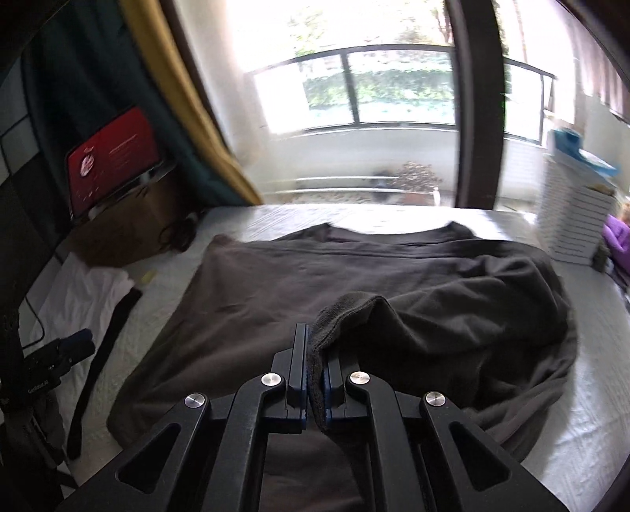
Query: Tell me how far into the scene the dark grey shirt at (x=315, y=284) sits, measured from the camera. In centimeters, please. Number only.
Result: 26.7
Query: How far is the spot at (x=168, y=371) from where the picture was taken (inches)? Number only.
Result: 8.1
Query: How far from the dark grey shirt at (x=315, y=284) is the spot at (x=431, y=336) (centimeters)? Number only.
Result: 15.0
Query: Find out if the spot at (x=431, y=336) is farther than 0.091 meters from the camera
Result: yes
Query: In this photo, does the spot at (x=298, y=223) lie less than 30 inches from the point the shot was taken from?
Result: yes
